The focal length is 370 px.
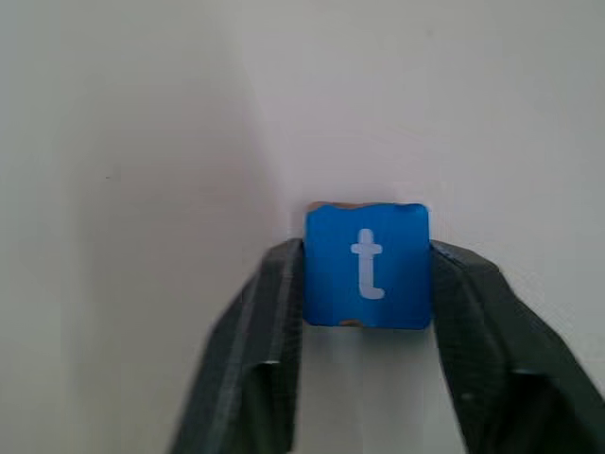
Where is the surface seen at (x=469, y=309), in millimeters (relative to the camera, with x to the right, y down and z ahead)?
(32, 16, 69)

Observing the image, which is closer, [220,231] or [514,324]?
[514,324]

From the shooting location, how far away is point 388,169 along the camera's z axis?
10.6 cm

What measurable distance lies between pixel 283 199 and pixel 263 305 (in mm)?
43

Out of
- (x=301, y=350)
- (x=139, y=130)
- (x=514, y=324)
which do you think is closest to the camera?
(x=514, y=324)

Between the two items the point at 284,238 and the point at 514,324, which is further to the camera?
the point at 284,238

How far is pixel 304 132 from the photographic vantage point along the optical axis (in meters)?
0.114

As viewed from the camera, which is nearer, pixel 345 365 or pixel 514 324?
pixel 514 324

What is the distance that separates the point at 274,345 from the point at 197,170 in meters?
0.069

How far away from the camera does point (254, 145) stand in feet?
0.377

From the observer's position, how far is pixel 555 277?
97 millimetres

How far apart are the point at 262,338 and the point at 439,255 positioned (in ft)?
0.155

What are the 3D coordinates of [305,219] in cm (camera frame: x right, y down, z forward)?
(0.2, -0.2, 10.3)

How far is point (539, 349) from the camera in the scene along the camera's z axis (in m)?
0.061

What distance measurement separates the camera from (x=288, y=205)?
10.7 centimetres

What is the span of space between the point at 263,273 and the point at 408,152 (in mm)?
56

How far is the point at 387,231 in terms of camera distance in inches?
3.82

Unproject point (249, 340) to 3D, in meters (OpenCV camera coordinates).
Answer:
(-0.008, 0.020, 0.065)

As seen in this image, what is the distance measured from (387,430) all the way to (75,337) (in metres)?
0.088

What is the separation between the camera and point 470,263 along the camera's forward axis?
0.079 m

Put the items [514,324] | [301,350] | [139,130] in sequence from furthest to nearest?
[139,130] > [301,350] > [514,324]

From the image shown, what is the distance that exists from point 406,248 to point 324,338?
0.101 ft

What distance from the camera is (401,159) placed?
10.6 centimetres
